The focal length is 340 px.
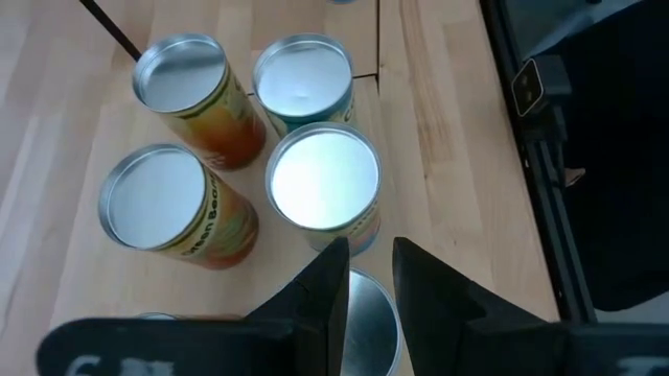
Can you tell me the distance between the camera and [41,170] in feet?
1.279

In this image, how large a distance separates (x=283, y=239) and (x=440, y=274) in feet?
0.728

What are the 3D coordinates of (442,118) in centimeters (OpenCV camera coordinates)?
(11.2, -7.7, 35.9)

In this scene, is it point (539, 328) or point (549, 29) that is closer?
point (539, 328)

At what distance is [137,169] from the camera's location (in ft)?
0.695

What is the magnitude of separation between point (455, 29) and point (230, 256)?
35.6cm

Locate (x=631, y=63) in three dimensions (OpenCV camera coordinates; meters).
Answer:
(0.337, -0.147, 0.384)

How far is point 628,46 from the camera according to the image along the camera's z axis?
391mm

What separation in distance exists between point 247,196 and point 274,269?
0.235 ft

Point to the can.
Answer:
(365, 324)

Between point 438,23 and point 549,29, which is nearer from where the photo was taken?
point 438,23

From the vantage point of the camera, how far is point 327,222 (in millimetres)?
188

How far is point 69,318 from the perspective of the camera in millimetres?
326

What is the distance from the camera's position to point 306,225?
0.189 metres

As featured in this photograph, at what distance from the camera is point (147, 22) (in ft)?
1.491

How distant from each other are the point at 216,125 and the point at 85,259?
0.230 m

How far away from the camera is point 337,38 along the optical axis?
0.411 metres

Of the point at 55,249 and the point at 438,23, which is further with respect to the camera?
the point at 438,23
